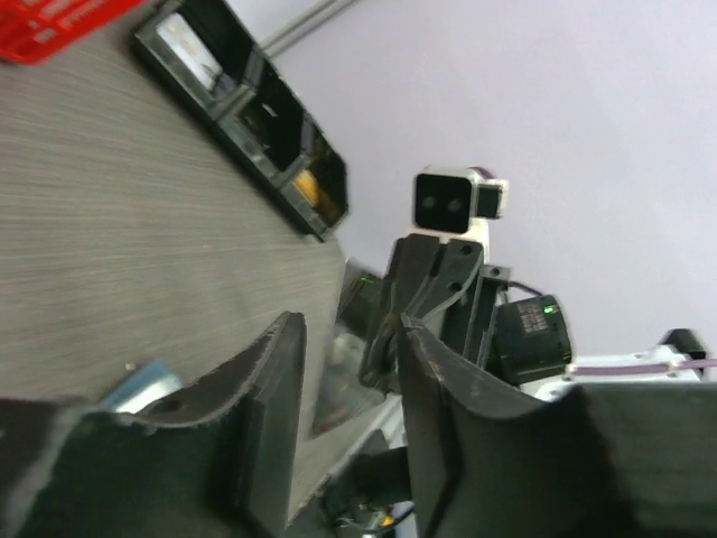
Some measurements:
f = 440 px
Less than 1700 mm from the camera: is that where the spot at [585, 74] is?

yes

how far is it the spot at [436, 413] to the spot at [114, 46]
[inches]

21.8 in

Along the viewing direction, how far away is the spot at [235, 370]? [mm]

94 mm

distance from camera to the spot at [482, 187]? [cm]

29.2 cm

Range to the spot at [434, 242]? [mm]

278 mm

